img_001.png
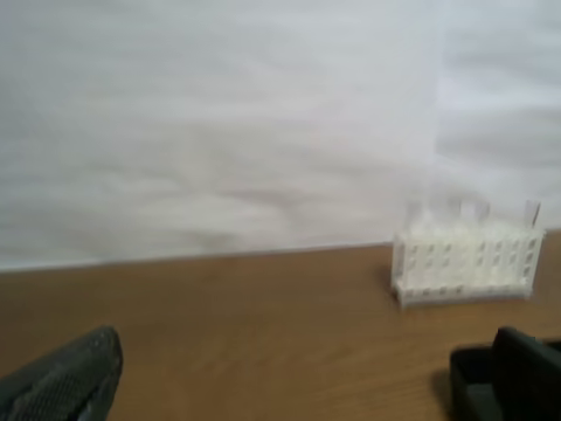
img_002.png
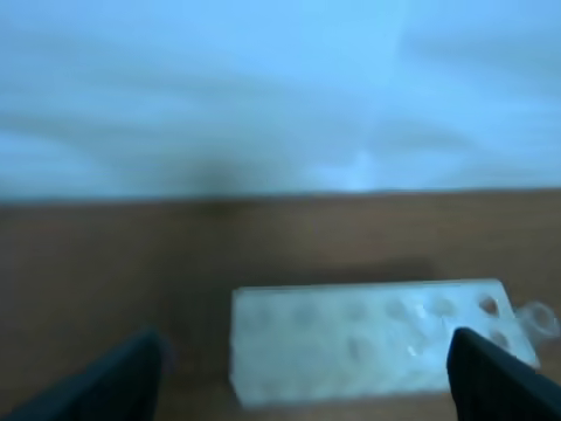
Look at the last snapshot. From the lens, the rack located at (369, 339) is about 23 cm away.
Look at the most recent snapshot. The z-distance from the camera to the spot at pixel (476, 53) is 27 cm.
